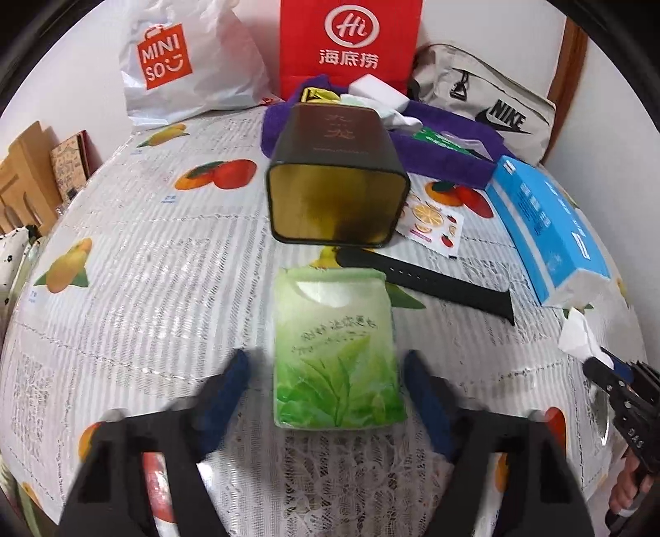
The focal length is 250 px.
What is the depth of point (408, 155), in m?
0.223
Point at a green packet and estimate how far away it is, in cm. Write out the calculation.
Pixel: (335, 358)
Edges: (275, 348), (394, 348)
Apparent size = 394 - 275 = 119 px
True size ≈ 5.2 cm
Depth = focal length * true size / apparent size = 250 * 5.2 / 119 = 10.9 cm
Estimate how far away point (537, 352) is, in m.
0.135
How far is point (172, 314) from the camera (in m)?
0.131
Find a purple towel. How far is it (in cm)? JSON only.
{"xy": [420, 157], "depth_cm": 22.3}
